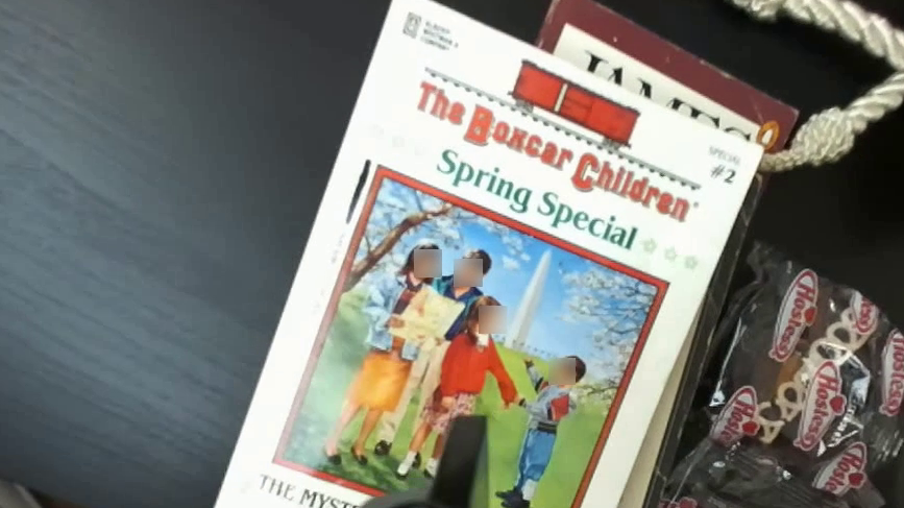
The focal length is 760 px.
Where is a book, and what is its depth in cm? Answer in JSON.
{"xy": [526, 173], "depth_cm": 26.3}
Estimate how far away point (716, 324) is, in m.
0.302
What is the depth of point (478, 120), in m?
0.257
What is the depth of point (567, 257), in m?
0.271
